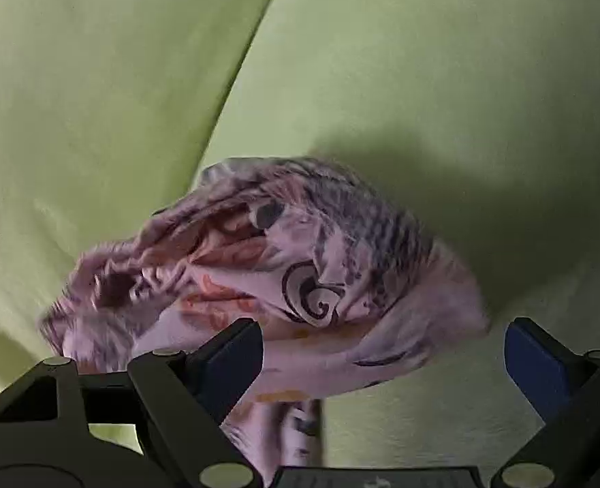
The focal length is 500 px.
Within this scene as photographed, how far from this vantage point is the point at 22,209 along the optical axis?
0.637m

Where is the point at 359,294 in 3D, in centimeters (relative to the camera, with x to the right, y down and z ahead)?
(1.9, 1.6, 16.4)

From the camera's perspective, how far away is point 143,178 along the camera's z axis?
670 mm

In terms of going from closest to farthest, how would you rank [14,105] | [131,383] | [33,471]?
[33,471]
[131,383]
[14,105]

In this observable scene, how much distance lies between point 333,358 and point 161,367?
0.253 ft

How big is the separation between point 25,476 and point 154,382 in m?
0.036

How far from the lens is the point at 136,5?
2.016 feet

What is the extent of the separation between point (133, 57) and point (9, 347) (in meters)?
0.453

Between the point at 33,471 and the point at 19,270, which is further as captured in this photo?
the point at 19,270

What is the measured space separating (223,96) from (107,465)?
0.653 meters

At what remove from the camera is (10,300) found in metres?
0.658

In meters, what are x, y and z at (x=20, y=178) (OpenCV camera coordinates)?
(-0.387, -0.083, 0.628)

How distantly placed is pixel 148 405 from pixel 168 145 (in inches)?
24.62

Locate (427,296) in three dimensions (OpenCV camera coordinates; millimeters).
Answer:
(41, 17, 163)

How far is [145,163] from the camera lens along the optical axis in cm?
66.5

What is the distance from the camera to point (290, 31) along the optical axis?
1.454 feet

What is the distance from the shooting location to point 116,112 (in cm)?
64.1

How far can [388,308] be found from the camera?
16.3 centimetres

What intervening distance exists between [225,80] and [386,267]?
564mm

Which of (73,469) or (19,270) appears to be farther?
(19,270)

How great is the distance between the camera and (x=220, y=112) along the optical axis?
0.672m

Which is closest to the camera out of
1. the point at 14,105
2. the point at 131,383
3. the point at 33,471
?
the point at 33,471

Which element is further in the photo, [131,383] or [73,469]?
[131,383]
